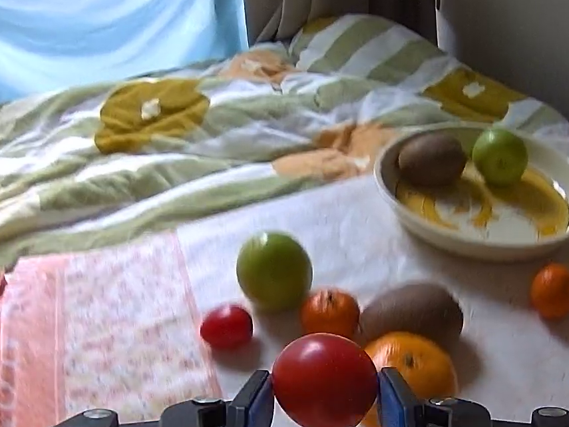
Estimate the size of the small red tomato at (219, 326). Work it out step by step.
Actual span ≈ 3.4 cm
Endpoints: (200, 326), (252, 326)
Span in pixels = 252 − 200 = 52 px
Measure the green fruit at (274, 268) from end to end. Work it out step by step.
Actual span ≈ 5.3 cm
Endpoints: (274, 232), (274, 311)
Span in pixels = 311 − 232 = 79 px
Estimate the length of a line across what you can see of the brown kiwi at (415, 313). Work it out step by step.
Actual span ≈ 6.5 cm
Endpoints: (362, 311), (463, 316)
Span in pixels = √((463 − 362)² + (316 − 311)²) = 101 px
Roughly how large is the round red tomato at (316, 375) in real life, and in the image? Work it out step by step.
Actual span ≈ 3.0 cm
Endpoints: (285, 348), (364, 416)
Span in pixels = √((364 − 285)² + (416 − 348)²) = 104 px
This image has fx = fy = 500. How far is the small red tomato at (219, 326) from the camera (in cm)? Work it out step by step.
Depth = focal length × actual span / span in pixels = 500 × 3.4 / 52 = 32.7 cm
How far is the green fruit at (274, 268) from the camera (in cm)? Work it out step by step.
Depth = focal length × actual span / span in pixels = 500 × 5.3 / 79 = 33.5 cm
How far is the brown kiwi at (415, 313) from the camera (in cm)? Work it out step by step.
Depth = focal length × actual span / span in pixels = 500 × 6.5 / 101 = 32.2 cm
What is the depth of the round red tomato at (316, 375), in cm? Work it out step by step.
Depth = focal length × actual span / span in pixels = 500 × 3.0 / 104 = 14.4 cm
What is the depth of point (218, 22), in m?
1.436
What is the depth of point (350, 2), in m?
1.269
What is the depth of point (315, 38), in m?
1.229
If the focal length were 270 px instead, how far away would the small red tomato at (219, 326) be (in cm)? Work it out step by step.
Depth = focal length × actual span / span in pixels = 270 × 3.4 / 52 = 17.7 cm
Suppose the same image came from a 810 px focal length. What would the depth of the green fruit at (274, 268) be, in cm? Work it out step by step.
Depth = focal length × actual span / span in pixels = 810 × 5.3 / 79 = 54.3 cm
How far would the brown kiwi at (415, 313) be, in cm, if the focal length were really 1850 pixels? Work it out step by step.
Depth = focal length × actual span / span in pixels = 1850 × 6.5 / 101 = 119.1 cm
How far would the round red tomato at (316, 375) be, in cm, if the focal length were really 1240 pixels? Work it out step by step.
Depth = focal length × actual span / span in pixels = 1240 × 3.0 / 104 = 35.8 cm
